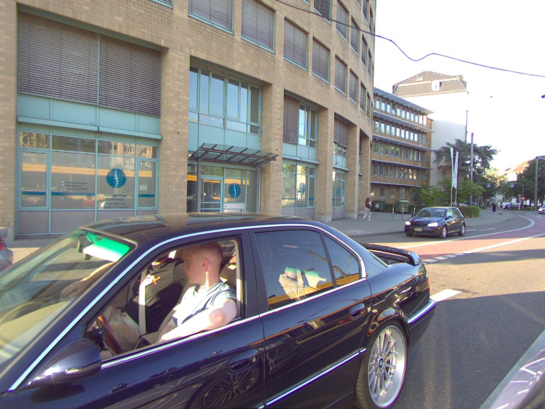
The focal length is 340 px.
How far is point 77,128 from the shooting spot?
1132 cm

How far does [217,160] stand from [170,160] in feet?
8.00

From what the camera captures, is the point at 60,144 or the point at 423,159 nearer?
the point at 60,144

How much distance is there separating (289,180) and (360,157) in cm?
1332

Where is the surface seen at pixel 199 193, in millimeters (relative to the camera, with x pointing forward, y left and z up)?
(16978, 3681, 562)

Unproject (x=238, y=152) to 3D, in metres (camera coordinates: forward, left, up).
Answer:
(14.44, 1.45, 2.14)

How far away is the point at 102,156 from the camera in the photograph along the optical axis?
11.9 meters

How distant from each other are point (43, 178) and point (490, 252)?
1459cm

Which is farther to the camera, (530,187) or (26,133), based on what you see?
(530,187)

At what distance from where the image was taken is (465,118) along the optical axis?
6031 centimetres

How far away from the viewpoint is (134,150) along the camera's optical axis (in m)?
15.2

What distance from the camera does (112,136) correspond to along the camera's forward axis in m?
12.1

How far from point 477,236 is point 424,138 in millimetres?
46640

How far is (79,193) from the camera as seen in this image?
11431mm

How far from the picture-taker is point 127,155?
15187 millimetres

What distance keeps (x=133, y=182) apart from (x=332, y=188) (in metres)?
12.7

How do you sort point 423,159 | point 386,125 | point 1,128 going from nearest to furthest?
point 1,128
point 386,125
point 423,159

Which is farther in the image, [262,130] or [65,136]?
[262,130]

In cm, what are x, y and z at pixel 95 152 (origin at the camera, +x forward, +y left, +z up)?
(1435, 766, 218)

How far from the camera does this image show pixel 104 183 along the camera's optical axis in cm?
1198

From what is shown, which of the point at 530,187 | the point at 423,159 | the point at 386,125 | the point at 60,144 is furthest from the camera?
the point at 530,187

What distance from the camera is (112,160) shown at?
477 inches

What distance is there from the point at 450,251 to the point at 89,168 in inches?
486
